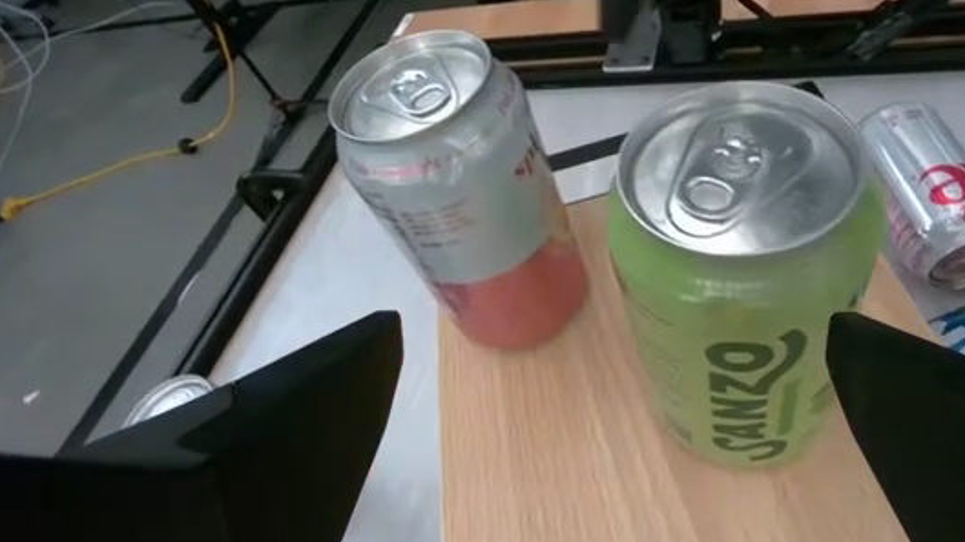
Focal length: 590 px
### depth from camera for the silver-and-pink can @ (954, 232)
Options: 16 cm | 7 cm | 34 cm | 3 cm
34 cm

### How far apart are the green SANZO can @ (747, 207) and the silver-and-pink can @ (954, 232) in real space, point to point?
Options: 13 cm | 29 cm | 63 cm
29 cm

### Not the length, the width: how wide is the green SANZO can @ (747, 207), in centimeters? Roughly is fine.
6 cm

